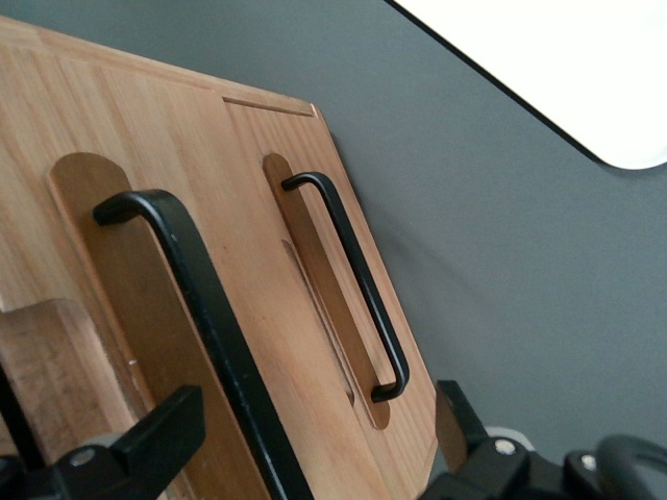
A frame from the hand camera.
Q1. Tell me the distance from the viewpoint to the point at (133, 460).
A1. Roughly 10 centimetres from the viewpoint.

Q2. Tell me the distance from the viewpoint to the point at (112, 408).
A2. Roughly 13 centimetres from the viewpoint.

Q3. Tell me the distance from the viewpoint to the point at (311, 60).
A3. Roughly 39 centimetres from the viewpoint.

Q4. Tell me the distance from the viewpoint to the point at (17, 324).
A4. Roughly 12 centimetres from the viewpoint.

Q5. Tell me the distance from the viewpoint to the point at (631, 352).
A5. Roughly 34 centimetres from the viewpoint.

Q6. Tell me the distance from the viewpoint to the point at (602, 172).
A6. Roughly 31 centimetres from the viewpoint.

